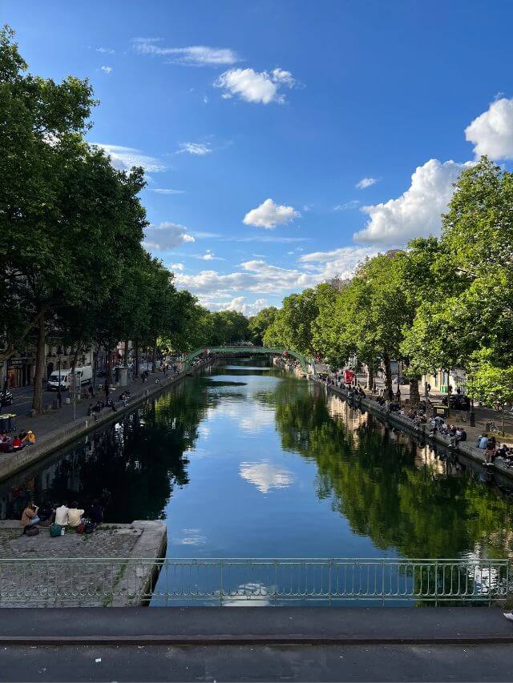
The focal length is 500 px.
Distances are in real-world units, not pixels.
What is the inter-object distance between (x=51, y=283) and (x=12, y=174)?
713 centimetres

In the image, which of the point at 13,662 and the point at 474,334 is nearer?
the point at 13,662

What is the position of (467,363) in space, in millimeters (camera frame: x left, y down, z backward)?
(-13657, 1451, -32406)

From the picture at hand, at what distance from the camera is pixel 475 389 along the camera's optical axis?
23953 millimetres

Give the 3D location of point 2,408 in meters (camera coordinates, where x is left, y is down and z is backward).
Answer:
(24.23, 6.43, -47.88)

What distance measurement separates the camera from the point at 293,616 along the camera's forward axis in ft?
37.9

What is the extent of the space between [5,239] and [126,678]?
80.8ft

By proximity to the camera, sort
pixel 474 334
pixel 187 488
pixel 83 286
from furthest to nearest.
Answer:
pixel 83 286 > pixel 187 488 > pixel 474 334

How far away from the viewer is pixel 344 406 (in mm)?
66312

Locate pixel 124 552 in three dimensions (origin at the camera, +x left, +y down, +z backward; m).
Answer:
(4.41, 7.07, -16.75)

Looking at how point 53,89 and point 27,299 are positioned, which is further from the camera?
point 27,299

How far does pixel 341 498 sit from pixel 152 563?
15.3 meters

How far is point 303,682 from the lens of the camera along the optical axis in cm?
938

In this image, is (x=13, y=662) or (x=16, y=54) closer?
(x=13, y=662)

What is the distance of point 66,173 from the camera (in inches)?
1209

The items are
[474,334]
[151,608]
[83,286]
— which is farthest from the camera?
[83,286]

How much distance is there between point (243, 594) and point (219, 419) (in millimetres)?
39219

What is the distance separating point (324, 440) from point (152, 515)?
21.7m

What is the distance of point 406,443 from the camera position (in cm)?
4122

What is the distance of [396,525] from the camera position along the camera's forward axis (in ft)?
74.9

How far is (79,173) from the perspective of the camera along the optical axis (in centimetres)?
3114

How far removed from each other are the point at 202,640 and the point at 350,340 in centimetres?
5407

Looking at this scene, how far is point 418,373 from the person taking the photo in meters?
42.0
